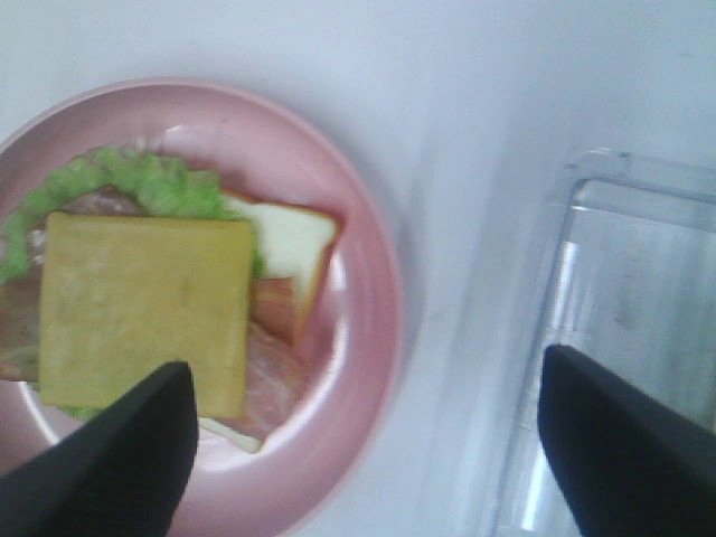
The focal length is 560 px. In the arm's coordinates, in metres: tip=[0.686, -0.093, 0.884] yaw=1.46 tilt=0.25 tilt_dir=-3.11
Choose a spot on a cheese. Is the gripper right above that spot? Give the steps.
Cheese: pixel (142, 293)
Spot straight below the gripper: (361, 282)
Offset right in the picture ≈ -0.090 m
Offset up in the picture ≈ -0.001 m
Picture right, in the arm's axes = (cos(yaw), sin(yaw)) = (cos(1.46), sin(1.46)) = (0.111, 0.994)
Picture up, in the arm's axes = (-sin(yaw), cos(yaw)) = (-0.994, 0.111)
Move = offset right × picture right + offset up × picture up = -0.090 × (0.111, 0.994) + (-0.001) × (-0.994, 0.111) = (-0.009, -0.090) m
Target = tip + move = (0.686, -0.093) + (-0.009, -0.090) = (0.677, -0.183) m
Distance to move = √((-0.009)² + (-0.090)²) = 0.090 m
Lined up (within 0.02 m)? 0.090 ≥ 0.02, so no
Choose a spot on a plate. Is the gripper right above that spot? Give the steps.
Plate: pixel (270, 156)
Spot straight below the gripper: (361, 282)
Offset right in the picture ≈ -0.044 m
Offset up in the picture ≈ 0.058 m
Picture right, in the arm's axes = (cos(yaw), sin(yaw)) = (cos(1.46), sin(1.46)) = (0.111, 0.994)
Picture up, in the arm's axes = (-sin(yaw), cos(yaw)) = (-0.994, 0.111)
Move = offset right × picture right + offset up × picture up = -0.044 × (0.111, 0.994) + 0.058 × (-0.994, 0.111) = (-0.063, -0.037) m
Target = tip + move = (0.686, -0.093) + (-0.063, -0.037) = (0.623, -0.130) m
Distance to move = √((-0.063)² + (-0.037)²) = 0.073 m
Lined up (within 0.02 m)? 0.073 ≥ 0.02, so no
